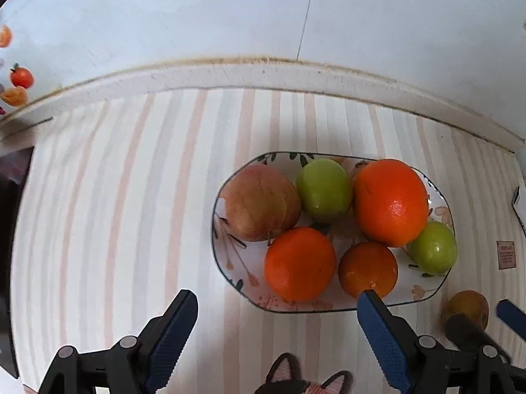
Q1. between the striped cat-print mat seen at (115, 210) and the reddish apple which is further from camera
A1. the striped cat-print mat

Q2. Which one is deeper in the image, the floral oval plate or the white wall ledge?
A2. the white wall ledge

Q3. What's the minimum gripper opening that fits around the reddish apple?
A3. 2.5 inches

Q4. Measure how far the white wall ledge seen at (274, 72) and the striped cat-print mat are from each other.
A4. 10.2 inches

